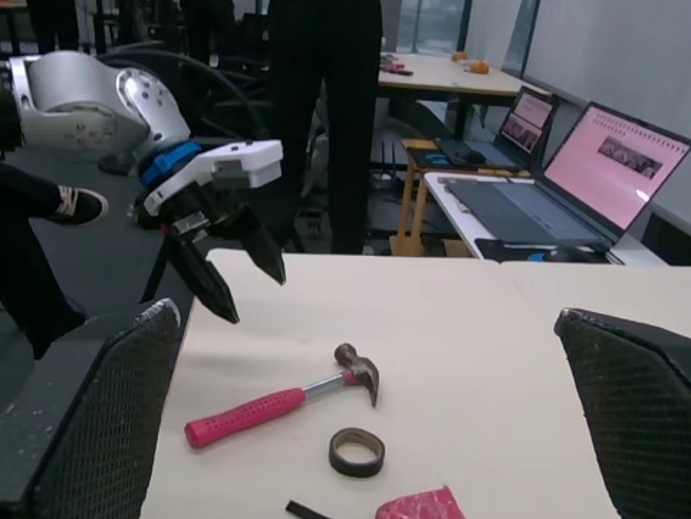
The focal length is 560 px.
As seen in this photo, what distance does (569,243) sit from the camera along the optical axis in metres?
1.037

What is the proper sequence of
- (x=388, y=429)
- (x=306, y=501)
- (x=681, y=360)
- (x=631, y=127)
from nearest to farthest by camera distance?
(x=681, y=360)
(x=306, y=501)
(x=388, y=429)
(x=631, y=127)

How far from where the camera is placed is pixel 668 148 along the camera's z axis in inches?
41.45

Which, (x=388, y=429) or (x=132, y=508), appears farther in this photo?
(x=388, y=429)

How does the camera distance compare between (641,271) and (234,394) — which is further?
(641,271)

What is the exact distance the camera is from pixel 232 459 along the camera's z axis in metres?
0.414

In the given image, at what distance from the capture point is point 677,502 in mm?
71

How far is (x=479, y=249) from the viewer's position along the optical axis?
990mm

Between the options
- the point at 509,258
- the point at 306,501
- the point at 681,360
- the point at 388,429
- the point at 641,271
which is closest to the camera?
the point at 681,360

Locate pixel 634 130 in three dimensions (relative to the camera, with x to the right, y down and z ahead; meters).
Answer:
(0.585, -0.262, 1.155)

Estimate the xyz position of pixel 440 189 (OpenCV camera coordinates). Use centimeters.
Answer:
(21.0, -15.6, 126.4)

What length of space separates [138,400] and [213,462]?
0.360 metres

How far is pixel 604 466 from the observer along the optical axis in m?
0.089

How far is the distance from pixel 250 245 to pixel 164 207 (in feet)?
0.284

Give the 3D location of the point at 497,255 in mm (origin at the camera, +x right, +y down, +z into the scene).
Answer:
(261, -7, 975)

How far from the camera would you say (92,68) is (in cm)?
38.3

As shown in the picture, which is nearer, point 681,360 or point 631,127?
point 681,360

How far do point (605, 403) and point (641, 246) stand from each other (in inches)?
43.46

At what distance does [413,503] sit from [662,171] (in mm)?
917

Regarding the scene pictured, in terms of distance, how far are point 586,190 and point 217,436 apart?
101.4 cm

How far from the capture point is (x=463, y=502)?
0.394m

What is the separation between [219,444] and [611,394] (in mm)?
388

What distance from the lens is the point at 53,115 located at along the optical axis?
1.197 ft
